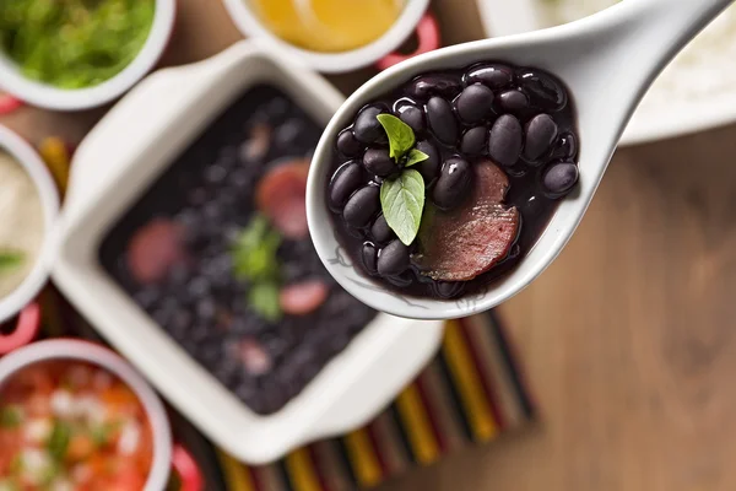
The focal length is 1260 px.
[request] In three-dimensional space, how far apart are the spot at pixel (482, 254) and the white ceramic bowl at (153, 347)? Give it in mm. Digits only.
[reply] 221
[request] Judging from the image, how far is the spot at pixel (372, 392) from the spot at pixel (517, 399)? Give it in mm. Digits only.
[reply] 97
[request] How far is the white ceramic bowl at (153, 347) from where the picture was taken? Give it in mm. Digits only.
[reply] 663
